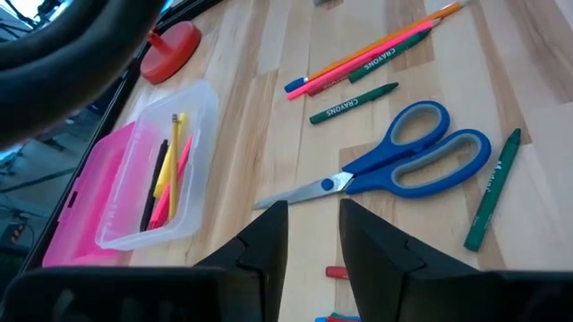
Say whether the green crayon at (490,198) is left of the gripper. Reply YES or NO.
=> NO.
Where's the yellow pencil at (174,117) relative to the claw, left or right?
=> Left.
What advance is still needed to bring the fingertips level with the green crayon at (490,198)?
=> That'd be 0.064 meters.
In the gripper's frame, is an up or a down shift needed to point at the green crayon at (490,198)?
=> Move down.
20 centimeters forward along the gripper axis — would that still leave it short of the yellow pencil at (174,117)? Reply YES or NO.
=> YES.
